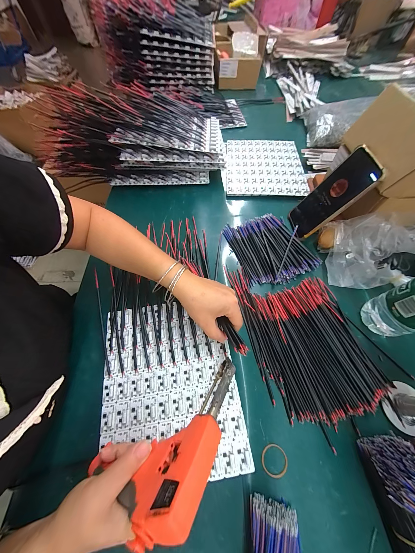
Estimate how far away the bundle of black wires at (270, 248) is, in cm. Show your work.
Endpoints: (255, 217), (290, 281)
Actual size ≈ 15.0 cm
Size in pixels = √((290 − 255)² + (281 − 217)²) = 73 px
Focal length ≈ 190 px
Depth = focal length × actual size / size in pixels = 190 × 15.0 / 73 = 39.0 cm
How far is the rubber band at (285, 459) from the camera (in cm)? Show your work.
Endpoints: (274, 443), (274, 479)
Actual size ≈ 4.7 cm
Size in pixels = 479 − 443 = 36 px
Depth = focal length × actual size / size in pixels = 190 × 4.7 / 36 = 24.8 cm
